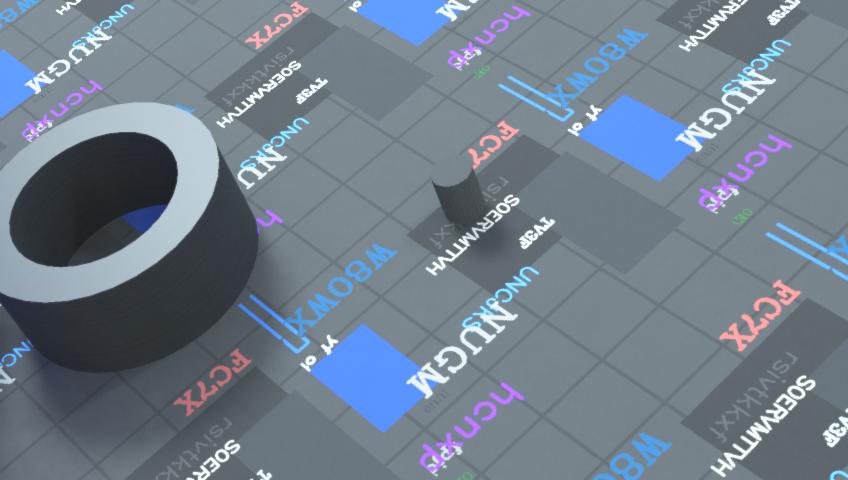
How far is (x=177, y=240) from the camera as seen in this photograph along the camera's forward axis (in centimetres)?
62.2

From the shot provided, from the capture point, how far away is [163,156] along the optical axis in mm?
678

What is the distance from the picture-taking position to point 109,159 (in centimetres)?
69.0

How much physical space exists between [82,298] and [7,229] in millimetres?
62

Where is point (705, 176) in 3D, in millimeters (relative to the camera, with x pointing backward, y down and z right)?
(-633, -26, 114)

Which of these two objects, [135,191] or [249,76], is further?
[249,76]

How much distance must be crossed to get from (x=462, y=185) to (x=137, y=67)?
22.7 cm

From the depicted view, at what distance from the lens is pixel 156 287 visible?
62.4 centimetres

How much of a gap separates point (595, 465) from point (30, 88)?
390 millimetres

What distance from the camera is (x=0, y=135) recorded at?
779 mm

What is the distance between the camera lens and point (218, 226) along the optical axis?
25.20 inches

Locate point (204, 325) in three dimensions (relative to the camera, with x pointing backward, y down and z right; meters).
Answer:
(-0.650, 0.036, -0.091)

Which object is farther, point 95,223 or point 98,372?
point 95,223

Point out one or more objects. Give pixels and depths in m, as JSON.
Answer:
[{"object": "cap", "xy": [457, 189], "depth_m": 0.637}]

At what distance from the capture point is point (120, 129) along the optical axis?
67.8cm

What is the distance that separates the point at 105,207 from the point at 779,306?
307 mm

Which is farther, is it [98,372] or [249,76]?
[249,76]

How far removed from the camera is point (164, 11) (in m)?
0.810
